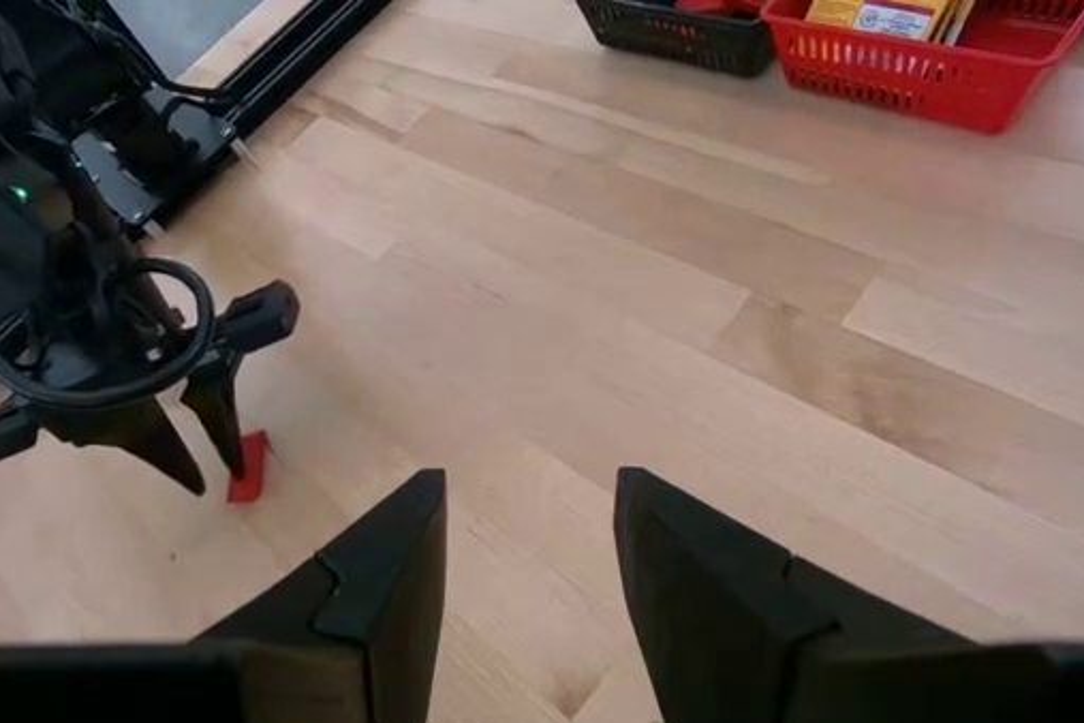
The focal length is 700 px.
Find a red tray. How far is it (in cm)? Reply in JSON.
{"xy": [963, 84], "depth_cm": 36.8}
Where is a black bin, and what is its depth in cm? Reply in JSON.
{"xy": [721, 43], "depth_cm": 45.3}
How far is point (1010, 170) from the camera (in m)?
0.369
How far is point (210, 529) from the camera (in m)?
0.429
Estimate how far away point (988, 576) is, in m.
0.280
